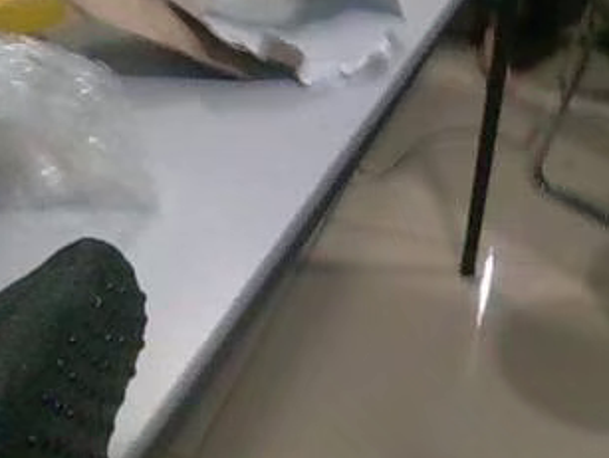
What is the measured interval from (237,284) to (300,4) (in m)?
0.18

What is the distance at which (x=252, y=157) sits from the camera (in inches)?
11.48

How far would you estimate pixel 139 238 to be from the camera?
25.0cm

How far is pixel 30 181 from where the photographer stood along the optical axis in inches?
9.80

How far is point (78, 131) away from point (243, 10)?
120 millimetres

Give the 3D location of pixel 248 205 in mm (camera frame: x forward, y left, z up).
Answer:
(269, 18, 8)

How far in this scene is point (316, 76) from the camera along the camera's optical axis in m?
0.34

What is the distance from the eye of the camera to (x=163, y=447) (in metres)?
0.21

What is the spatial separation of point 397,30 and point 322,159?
0.379 feet

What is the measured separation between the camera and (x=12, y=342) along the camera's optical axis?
7.3cm

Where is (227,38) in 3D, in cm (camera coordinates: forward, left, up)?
(33.5, 3.2, 7.9)

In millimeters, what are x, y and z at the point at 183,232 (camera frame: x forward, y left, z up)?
(255, 38, -1)

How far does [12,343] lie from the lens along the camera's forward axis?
7.3 cm

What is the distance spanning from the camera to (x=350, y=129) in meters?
0.31

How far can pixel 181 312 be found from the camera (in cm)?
22.8

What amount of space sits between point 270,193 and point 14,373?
20.7 centimetres
